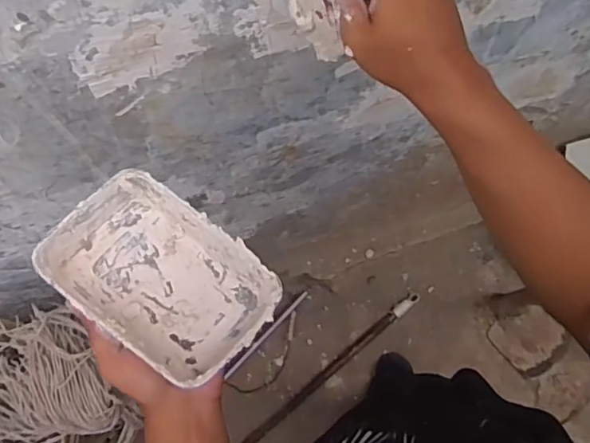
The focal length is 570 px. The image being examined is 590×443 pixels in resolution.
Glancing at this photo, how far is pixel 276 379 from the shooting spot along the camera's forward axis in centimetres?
153.2

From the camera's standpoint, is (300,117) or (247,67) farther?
(300,117)

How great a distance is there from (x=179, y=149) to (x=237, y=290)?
0.304 m

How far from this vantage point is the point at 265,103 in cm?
69.6

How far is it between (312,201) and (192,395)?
642 mm

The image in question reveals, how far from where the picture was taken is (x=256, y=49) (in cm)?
58.7

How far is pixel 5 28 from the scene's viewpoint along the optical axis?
453mm

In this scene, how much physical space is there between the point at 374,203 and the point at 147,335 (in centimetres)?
81.1

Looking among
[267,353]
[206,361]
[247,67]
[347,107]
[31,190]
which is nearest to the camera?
[206,361]

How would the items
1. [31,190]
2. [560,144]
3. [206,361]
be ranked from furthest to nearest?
[560,144] > [31,190] > [206,361]

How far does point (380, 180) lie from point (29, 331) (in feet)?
2.152

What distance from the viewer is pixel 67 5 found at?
0.454 m

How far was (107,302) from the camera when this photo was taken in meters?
0.462

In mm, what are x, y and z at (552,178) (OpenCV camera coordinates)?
(184, -30, 408)

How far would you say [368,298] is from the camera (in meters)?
1.586

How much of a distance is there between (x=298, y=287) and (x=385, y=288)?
241 mm

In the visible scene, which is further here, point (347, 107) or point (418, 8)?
point (347, 107)

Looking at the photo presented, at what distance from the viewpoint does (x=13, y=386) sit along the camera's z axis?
2.490 ft

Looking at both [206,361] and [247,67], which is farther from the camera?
[247,67]

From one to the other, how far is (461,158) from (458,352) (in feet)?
4.091

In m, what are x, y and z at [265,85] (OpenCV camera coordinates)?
(-0.034, -0.157, 0.662)

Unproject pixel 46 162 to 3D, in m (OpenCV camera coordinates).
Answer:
(-0.280, -0.067, 0.645)

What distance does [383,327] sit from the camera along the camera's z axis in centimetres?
157.6
